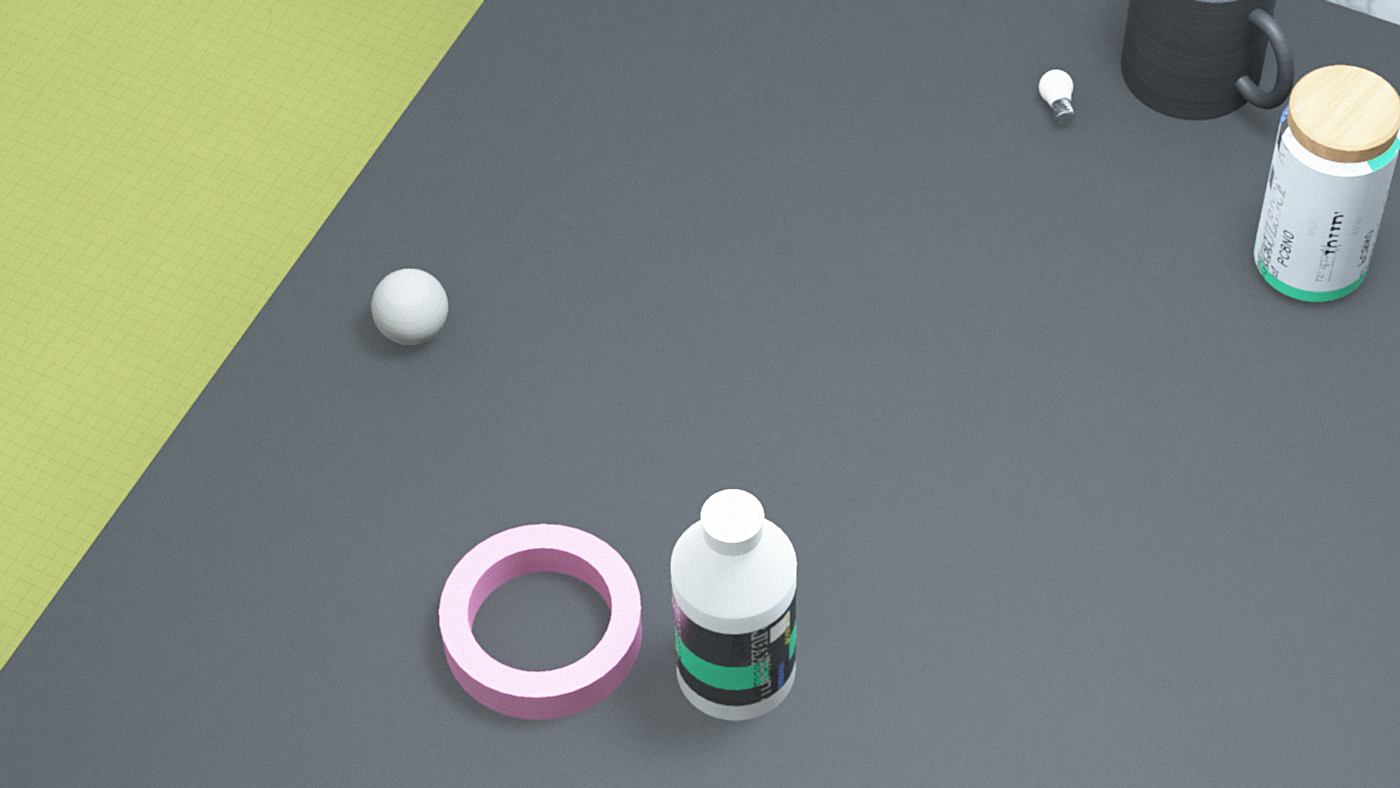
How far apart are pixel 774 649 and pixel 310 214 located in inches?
48.00

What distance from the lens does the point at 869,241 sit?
1747 mm

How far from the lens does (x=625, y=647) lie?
5.140 ft

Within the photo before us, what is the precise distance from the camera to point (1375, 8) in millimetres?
1856

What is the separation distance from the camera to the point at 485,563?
1598mm

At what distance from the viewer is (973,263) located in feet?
5.697

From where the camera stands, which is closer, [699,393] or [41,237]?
[699,393]

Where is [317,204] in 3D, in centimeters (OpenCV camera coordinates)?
(-33.5, -16.6, 265.3)

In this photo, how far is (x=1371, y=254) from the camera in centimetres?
170.2

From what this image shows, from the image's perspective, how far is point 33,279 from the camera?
2.612 metres

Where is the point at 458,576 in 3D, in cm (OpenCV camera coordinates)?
(-12.7, 9.6, 159.4)

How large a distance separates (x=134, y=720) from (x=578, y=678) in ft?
0.766

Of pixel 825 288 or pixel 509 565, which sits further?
pixel 825 288

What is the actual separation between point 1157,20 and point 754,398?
1.060ft

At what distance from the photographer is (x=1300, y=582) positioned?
1.609m

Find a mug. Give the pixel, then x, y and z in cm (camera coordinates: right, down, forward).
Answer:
(1203, 56), at (29.0, -19.5, 174.8)

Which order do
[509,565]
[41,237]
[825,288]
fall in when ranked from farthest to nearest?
[41,237] → [825,288] → [509,565]

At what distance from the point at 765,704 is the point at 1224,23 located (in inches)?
19.07
